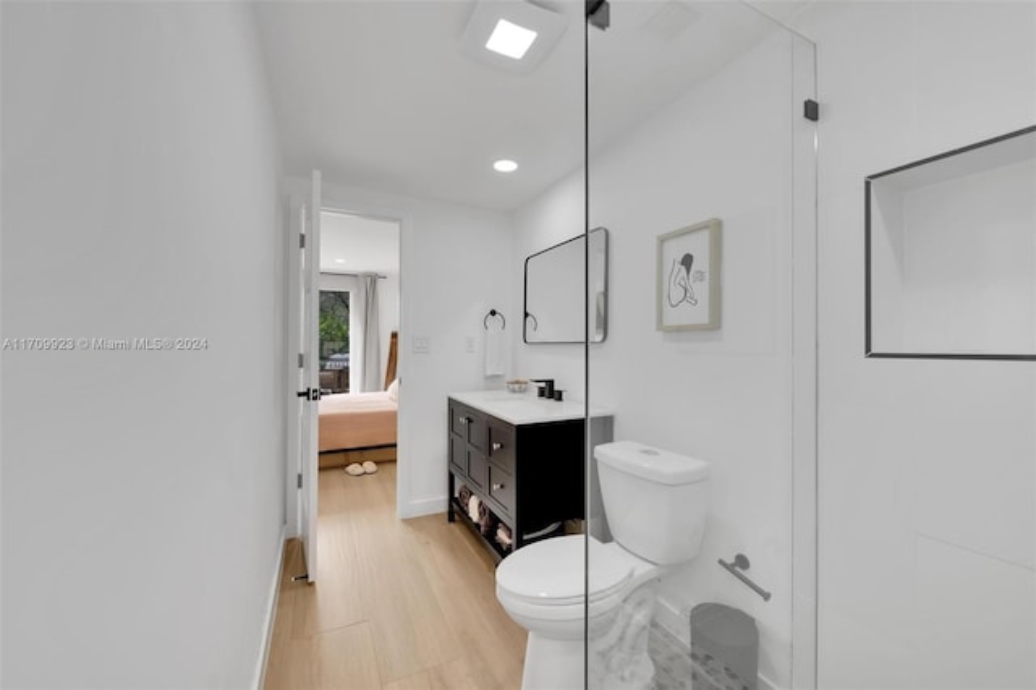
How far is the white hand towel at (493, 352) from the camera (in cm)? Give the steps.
Endpoints: (495, 327), (495, 376)
Physical size ≈ 37.4 cm
Apparent size = 376 - 327 = 49 px
Focal length ≈ 440 px
Distance from the camera = focal length × physical size / apparent size = 440 × 37.4 / 49 = 335.8 cm
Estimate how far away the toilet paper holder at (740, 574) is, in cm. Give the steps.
Endpoints: (718, 558), (770, 600)
Physical size ≈ 19.0 cm
Apparent size = √((770 - 718)² + (600 - 558)²) = 67 px
Distance from the camera = focal length × physical size / apparent size = 440 × 19.0 / 67 = 124.8 cm
